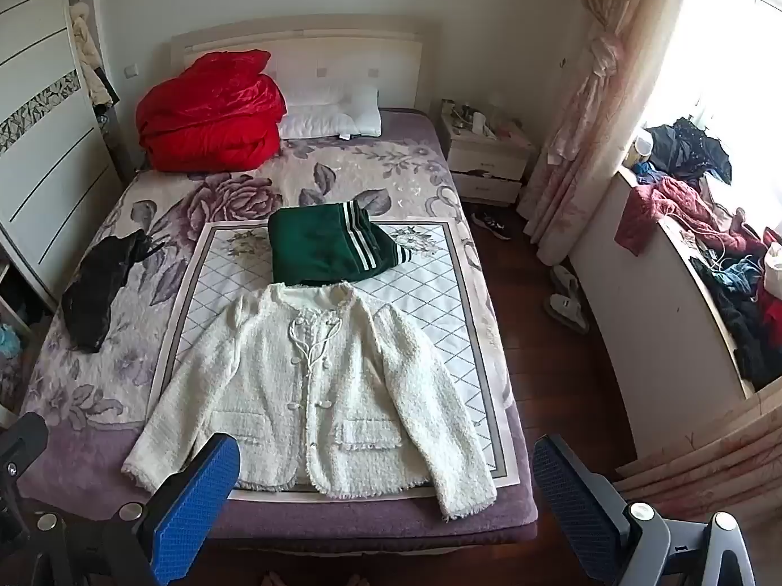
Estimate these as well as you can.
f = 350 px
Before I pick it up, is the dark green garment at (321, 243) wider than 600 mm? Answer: no
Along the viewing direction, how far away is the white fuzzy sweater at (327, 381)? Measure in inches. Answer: It's roughly 29.8 in from the lens.
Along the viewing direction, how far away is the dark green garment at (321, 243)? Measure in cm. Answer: Around 89.5 cm.
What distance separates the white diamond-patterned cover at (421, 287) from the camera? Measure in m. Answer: 0.927 m, roughly.
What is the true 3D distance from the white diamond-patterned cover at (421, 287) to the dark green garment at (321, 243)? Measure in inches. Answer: Somewhere around 11.6 in.
